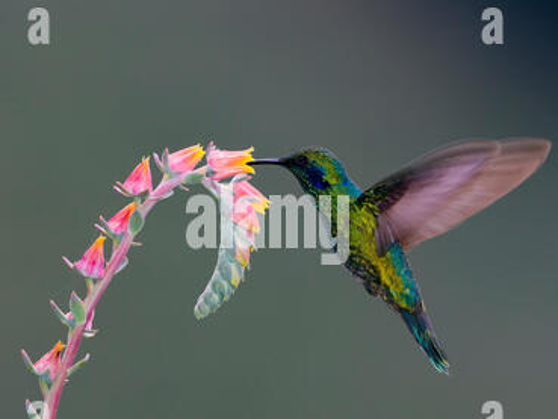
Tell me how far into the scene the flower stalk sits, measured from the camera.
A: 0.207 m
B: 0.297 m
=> B: 0.297 m
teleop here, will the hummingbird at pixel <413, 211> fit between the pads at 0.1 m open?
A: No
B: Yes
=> B: Yes
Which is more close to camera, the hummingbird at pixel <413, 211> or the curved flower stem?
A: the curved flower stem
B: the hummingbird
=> A: the curved flower stem
